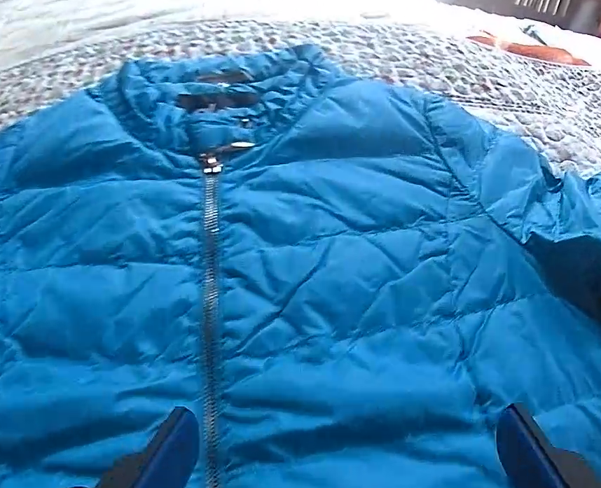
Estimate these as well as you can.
the bed at (560,82) depth (cm) = 43.5
distance camera to the spot at (317,232) (cm) = 24.9
